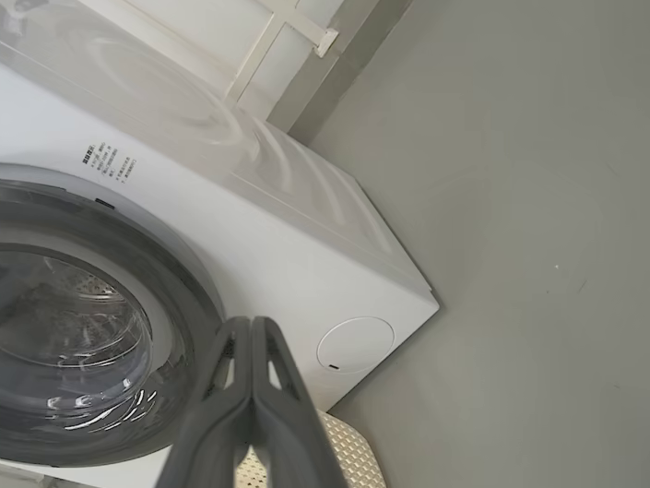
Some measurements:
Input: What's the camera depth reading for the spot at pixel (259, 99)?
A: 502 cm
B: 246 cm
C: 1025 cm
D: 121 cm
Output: D
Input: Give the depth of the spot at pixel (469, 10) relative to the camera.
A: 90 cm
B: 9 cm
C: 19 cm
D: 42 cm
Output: A
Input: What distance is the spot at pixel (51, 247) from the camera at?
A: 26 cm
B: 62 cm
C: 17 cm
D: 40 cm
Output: D
